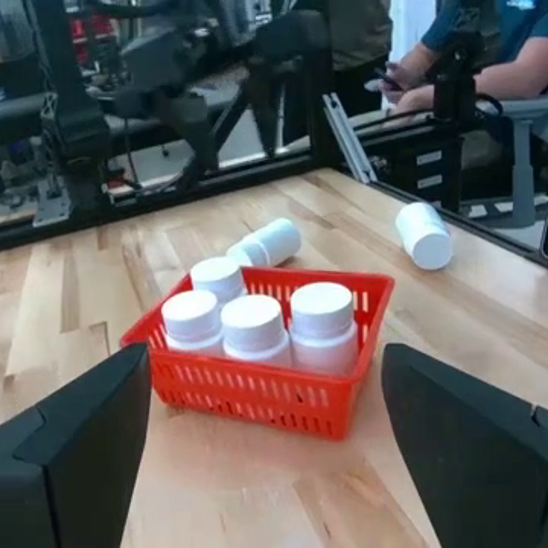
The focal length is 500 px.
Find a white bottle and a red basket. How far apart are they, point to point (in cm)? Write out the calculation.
White bottle: pixel (321, 302), depth ~ 28.3 cm
Red basket: pixel (302, 402), depth ~ 27.2 cm
Gap across the image ~ 5.6 cm
Depth gap = 28.3 - 27.2 = 1.1 cm
Straight-line distance = sqrt(gap across the image**2 + depth gap**2) = sqrt(5.6**2 + 1.1**2) = 5.7 cm
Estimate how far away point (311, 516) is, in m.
0.25
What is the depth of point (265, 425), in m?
0.30
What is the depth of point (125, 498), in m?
0.09
